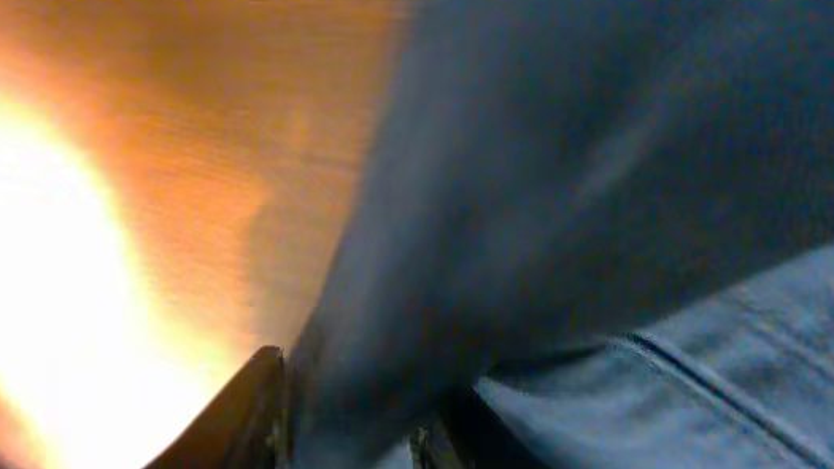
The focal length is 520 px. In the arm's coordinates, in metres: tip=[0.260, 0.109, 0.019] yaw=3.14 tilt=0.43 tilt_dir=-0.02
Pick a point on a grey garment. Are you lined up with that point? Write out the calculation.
Grey garment: pixel (720, 391)
Spot straight below the gripper: (397, 292)
Gap right in the picture ≈ 0.063 m
Gap up in the picture ≈ -0.003 m
Picture right, in the arm's axes = (cos(yaw), sin(yaw)) = (cos(3.14), sin(3.14)) = (-1.000, 0.002)
Picture up, in the arm's axes = (-sin(yaw), cos(yaw)) = (-0.002, -1.000)
Move = gap right × picture right + gap up × picture up = 0.063 × (-1.000, 0.002) + (-0.003) × (-0.002, -1.000) = (-0.063, 0.003) m
Goal = tip + move = (0.260, 0.109) + (-0.063, 0.003) = (0.197, 0.112) m
Distance to move = √((-0.063)² + 0.003²) = 0.063 m
Lined up (within 0.02 m)? 0.063 ≥ 0.02, so no
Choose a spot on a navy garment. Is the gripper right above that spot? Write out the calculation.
Navy garment: pixel (613, 164)
Spot straight below the gripper: (397, 292)
Gap right in the picture ≈ 0.038 m
Gap up in the picture ≈ 0.038 m
Picture right, in the arm's axes = (cos(yaw), sin(yaw)) = (cos(3.14), sin(3.14)) = (-1.000, 0.002)
Picture up, in the arm's axes = (-sin(yaw), cos(yaw)) = (-0.002, -1.000)
Move = gap right × picture right + gap up × picture up = 0.038 × (-1.000, 0.002) + 0.038 × (-0.002, -1.000) = (-0.038, -0.038) m
Goal = tip + move = (0.260, 0.109) + (-0.038, -0.038) = (0.222, 0.071) m
Distance to move = √((-0.038)² + (-0.038)²) = 0.054 m
Lined up (within 0.02 m)? 0.054 ≥ 0.02, so no
